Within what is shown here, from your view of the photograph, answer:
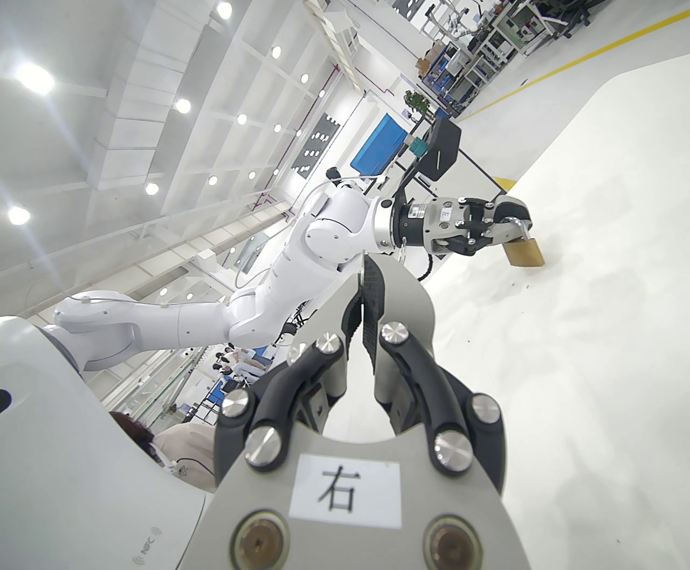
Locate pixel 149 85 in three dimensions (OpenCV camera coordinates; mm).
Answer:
(-2255, -2139, 2687)

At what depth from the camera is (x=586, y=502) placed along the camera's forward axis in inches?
5.38

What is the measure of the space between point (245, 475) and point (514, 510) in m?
0.218

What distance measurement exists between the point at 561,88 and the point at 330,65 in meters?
4.908

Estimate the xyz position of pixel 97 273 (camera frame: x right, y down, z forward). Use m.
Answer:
(-3.916, 0.002, 3.764)

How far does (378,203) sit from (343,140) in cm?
606.8

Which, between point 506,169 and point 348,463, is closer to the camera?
point 348,463

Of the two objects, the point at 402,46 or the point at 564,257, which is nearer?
the point at 564,257

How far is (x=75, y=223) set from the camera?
3014 mm

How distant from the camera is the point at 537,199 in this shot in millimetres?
368

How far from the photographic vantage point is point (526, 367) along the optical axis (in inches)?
9.19

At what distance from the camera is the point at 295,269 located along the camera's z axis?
15.68 inches

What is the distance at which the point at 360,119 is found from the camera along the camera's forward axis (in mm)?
5578

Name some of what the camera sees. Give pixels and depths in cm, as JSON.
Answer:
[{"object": "padlock", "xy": [525, 253], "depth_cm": 29.5}]

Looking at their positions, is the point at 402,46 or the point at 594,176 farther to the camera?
the point at 402,46

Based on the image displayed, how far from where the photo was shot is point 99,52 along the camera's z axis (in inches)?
81.65

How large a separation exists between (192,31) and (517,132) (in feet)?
12.107

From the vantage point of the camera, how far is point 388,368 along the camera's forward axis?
8.3 cm
